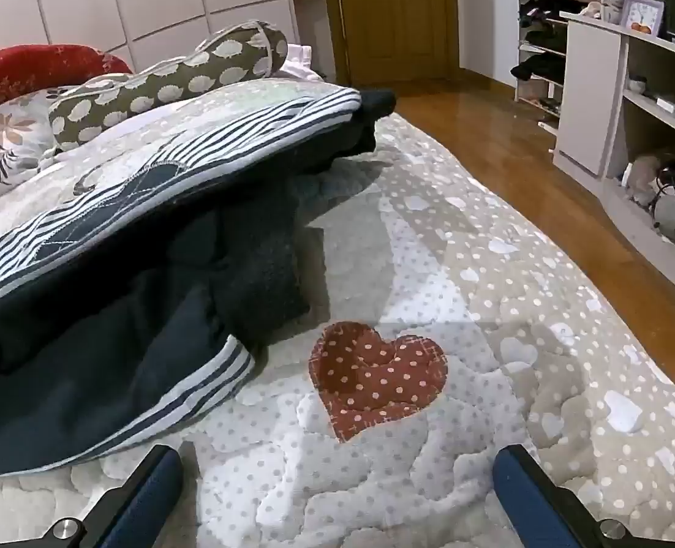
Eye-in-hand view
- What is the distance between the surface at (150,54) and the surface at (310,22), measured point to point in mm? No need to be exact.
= 1036
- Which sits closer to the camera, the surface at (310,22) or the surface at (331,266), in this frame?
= surface at (331,266)
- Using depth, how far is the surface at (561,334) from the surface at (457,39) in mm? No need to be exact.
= 3048
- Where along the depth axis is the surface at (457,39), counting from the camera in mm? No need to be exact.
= 2390
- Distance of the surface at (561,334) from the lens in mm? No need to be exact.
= 122
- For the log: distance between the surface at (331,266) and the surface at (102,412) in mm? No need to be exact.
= 103
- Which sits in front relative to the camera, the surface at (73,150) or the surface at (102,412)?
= surface at (102,412)
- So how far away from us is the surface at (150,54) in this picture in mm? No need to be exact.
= 1561
